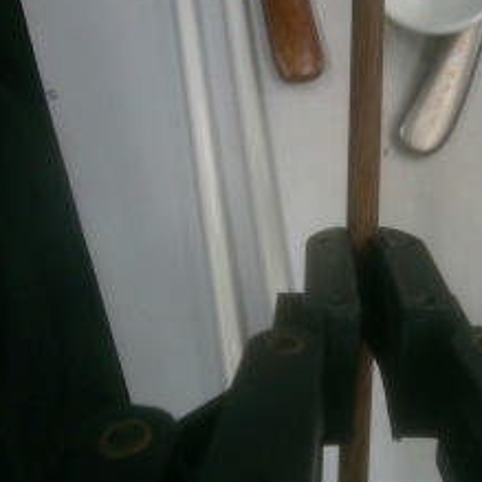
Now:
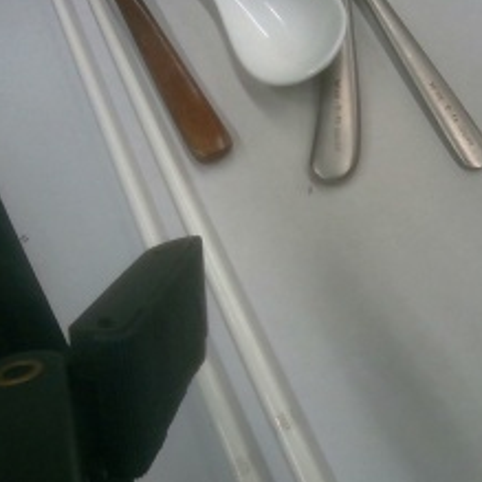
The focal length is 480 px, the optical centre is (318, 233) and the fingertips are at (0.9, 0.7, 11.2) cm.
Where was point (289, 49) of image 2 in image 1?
out of view
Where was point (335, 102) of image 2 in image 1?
[450, 66]
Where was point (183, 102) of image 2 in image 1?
out of view
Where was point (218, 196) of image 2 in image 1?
[289, 124]
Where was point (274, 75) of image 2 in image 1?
[400, 10]
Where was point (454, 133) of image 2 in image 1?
out of view
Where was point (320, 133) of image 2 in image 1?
[420, 93]
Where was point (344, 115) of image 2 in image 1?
[452, 85]
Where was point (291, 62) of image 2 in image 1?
[423, 3]
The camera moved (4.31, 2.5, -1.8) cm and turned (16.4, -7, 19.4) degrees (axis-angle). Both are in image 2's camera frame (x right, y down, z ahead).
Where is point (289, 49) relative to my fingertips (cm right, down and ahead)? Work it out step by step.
Match in image 1: out of view, so can't triangulate
Estimated depth ~ 17.9 cm
Right of the camera = (x - centre x) * depth / focal length = (289 - 318) * 17.9 / 480 = -1.1 cm
Down from the camera = (y - centre y) * depth / focal length = (49 - 233) * 17.9 / 480 = -6.9 cm
Offset = (right, down, depth) - fingertips = (-1.1, -6.9, 17.9) - (0.9, 0.7, 11.2) = (-2.0, -7.6, 6.7) cm
Between the fingers? no
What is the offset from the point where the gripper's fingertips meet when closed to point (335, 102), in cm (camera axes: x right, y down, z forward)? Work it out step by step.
Match in image 1: (450, 66)
Lens distortion: small
Without the rotation = (450, 66) rotated by (-16.4, 7, -19.4) degrees = (464, 162)
Disparity in x = 464 - 335 = 129 px
Pixels from centre = 464 - 318 = 146 px
Depth = (focal length * move right - pixels from centre * move ahead) / disparity = (480 * 4.31 - 146 * (-1.8)) / 129 = (2068.8 - (-262.8)) / 129 = 2331.6 / 129 = 18.1 cm
Right of the camera = (x - centre x) * depth / focal length = (335 - 318) * 18.1 / 480 = 0.6 cm
Down from the camera = (y - centre y) * depth / focal length = (102 - 233) * 18.1 / 480 = -4.9 cm
Offset = (right, down, depth) - fingertips = (0.6, -4.9, 18.1) - (0.9, 0.7, 11.2) = (-0.3, -5.6, 6.9) cm
Between the fingers? no
